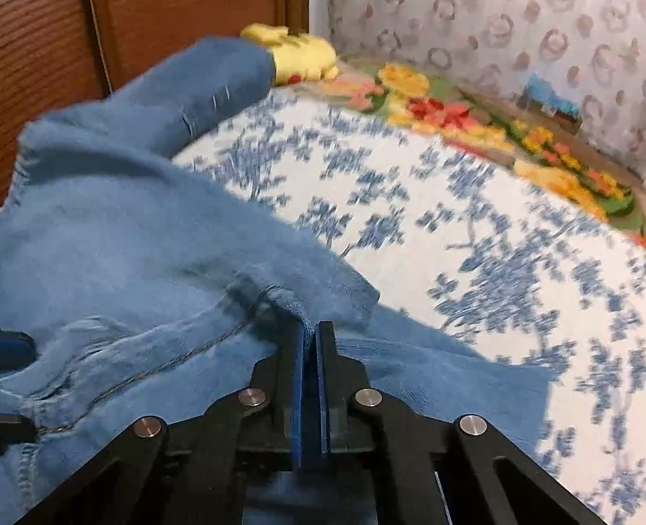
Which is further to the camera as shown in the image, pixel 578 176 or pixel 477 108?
pixel 477 108

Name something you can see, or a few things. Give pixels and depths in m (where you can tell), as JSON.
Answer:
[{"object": "yellow plush toy", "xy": [300, 51], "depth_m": 0.927}, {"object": "pants", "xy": [119, 228]}, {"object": "bed cover", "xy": [502, 267]}, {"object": "brown wardrobe", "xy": [10, 10]}, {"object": "bright floral blanket", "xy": [464, 119], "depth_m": 0.967}]

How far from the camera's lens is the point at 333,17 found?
1.689 metres

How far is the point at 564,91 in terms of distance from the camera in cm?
127.7

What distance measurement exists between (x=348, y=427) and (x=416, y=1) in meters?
1.994

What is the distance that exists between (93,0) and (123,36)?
132 millimetres

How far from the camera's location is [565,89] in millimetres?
1271

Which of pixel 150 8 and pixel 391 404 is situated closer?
pixel 391 404

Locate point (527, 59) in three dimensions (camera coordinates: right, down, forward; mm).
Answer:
(1057, -1007, 1299)

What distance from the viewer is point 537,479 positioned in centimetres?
5.1

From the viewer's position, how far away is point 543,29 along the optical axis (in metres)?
1.138

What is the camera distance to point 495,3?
1.183 metres

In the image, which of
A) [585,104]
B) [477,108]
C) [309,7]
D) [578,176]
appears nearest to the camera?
[578,176]

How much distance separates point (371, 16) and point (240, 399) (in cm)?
208.9

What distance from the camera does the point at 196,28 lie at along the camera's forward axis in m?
0.746

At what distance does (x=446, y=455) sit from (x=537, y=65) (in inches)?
75.53

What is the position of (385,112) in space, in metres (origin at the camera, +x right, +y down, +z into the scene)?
(0.186, -0.437, 0.934)

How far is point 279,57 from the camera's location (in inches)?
34.08
